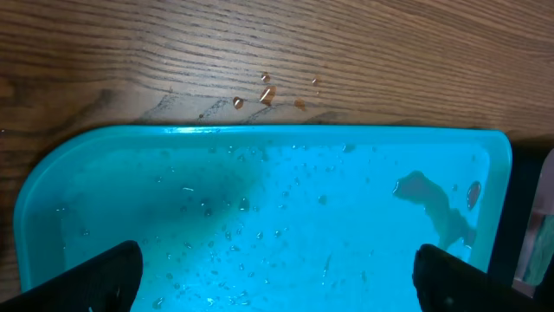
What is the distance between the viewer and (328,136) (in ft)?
0.658

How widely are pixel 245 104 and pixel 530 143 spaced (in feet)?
1.182

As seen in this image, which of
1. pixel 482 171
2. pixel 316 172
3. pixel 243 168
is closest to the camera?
pixel 243 168

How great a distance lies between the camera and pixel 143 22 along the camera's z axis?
0.146 meters

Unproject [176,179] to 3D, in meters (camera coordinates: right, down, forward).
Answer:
(-0.061, 0.014, 0.167)

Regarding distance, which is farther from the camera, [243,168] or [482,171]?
[482,171]

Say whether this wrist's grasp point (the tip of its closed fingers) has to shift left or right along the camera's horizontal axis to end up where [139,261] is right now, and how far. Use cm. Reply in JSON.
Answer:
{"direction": "left", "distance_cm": 4.6}

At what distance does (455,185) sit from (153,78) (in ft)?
0.962

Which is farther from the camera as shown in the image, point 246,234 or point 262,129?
point 246,234

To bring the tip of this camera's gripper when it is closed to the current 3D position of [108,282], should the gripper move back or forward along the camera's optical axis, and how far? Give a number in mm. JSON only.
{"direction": "back", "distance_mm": 18}

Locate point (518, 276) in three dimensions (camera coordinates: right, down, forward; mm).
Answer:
(302, 151, 351)

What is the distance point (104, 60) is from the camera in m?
0.142

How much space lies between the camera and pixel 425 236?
28.3 cm

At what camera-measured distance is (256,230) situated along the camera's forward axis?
0.648 feet

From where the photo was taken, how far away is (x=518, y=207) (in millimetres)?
296

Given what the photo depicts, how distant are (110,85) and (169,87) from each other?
0.095ft

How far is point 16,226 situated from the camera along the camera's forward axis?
0.412ft

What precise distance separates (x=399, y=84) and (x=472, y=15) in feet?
0.336

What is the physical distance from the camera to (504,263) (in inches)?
12.11

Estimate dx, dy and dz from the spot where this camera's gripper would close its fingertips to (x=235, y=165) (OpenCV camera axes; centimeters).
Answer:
(-2.7, -2.8, 8.5)

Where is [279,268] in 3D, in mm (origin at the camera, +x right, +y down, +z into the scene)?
(0, 84, 213)

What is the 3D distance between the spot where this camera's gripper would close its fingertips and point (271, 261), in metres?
0.121

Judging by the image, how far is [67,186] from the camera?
142 mm

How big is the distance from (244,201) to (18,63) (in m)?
0.136

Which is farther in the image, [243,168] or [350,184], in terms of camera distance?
[350,184]

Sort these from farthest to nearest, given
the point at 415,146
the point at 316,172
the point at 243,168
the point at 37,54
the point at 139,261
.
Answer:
the point at 415,146 → the point at 316,172 → the point at 243,168 → the point at 37,54 → the point at 139,261

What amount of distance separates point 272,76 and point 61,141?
12.2 cm
